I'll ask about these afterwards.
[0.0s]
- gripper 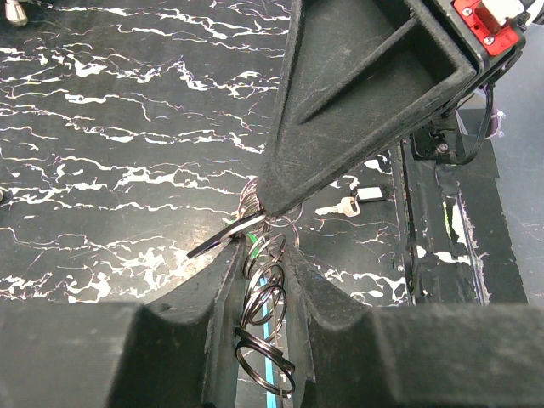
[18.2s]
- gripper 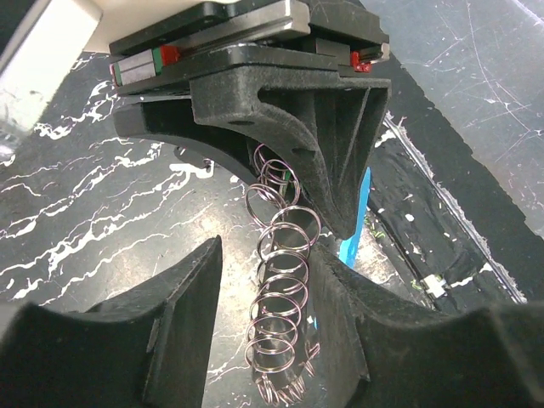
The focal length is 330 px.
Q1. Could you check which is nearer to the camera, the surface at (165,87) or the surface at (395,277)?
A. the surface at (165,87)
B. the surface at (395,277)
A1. A.

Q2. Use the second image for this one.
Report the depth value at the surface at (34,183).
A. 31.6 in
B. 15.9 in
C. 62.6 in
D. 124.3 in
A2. B.

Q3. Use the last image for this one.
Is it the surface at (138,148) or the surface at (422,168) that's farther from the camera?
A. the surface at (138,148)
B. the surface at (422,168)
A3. A.

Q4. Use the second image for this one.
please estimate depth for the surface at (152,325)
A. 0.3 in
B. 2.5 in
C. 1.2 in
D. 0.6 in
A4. B.

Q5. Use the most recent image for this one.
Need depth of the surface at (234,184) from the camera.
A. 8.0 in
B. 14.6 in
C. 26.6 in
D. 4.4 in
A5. B.

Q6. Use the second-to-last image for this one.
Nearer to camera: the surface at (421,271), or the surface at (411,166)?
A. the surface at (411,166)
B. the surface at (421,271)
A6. B.

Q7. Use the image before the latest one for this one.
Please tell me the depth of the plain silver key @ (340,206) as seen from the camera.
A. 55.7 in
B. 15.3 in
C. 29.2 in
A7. B.

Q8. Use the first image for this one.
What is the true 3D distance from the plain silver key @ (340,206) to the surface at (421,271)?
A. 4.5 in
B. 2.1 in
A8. A.

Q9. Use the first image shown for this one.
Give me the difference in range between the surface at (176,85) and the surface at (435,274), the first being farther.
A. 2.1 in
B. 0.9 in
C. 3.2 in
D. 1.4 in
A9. C.

